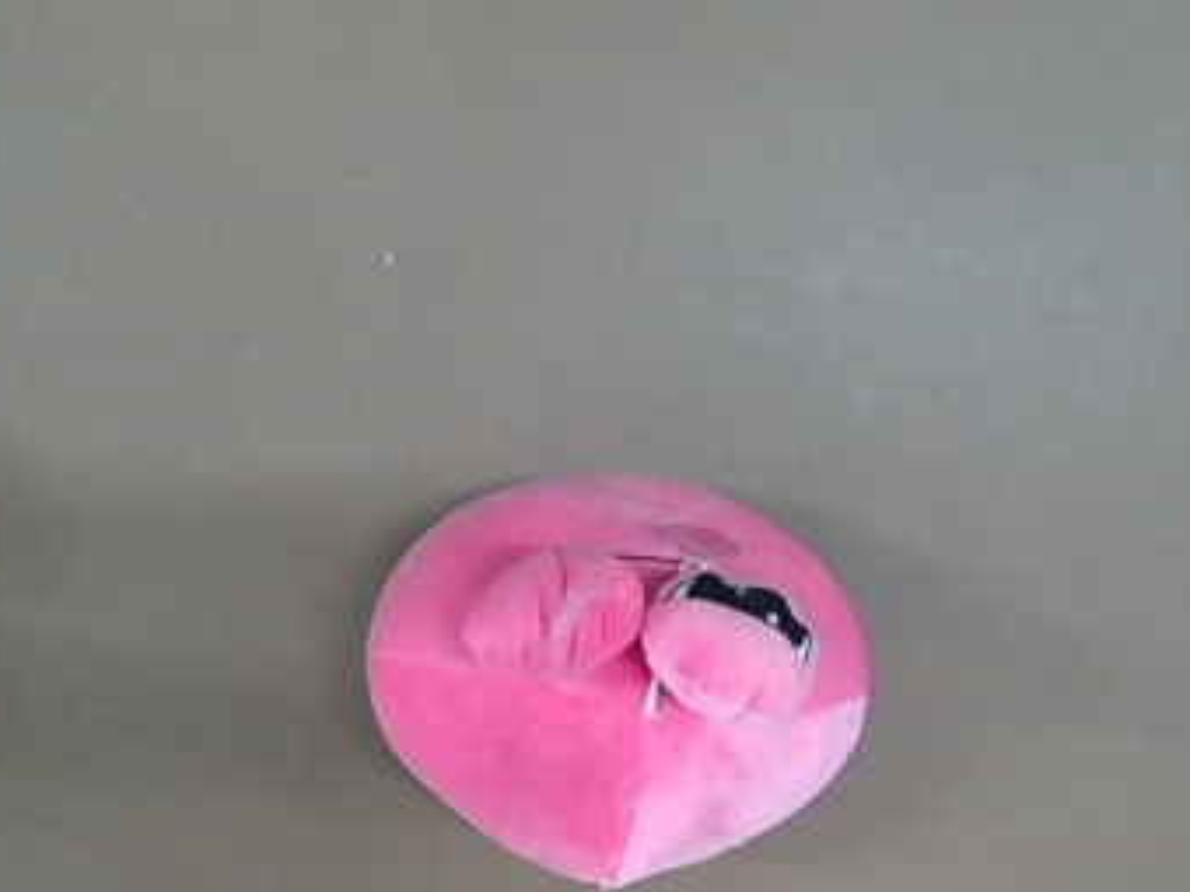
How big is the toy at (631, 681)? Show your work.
Actual span ≈ 17.3 cm
Edges: (428, 529), (800, 808)
Span in pixels = √((800 - 428)² + (808 - 529)²) = 465 px
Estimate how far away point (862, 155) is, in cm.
55.4
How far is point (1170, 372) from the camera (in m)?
0.562
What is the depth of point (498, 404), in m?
0.578
